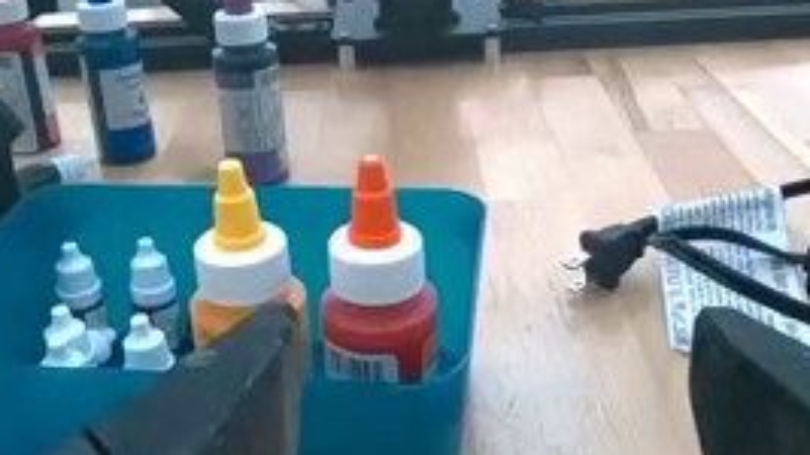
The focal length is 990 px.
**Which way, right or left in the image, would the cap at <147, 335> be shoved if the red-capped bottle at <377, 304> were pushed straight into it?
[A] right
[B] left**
B

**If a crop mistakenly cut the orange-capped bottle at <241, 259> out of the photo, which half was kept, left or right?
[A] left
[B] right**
B

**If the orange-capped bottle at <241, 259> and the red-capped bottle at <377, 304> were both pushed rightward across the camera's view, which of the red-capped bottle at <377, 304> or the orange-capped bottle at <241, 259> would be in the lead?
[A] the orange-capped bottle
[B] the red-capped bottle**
B

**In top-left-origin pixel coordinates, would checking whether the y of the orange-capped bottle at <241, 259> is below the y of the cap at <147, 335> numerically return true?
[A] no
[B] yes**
B

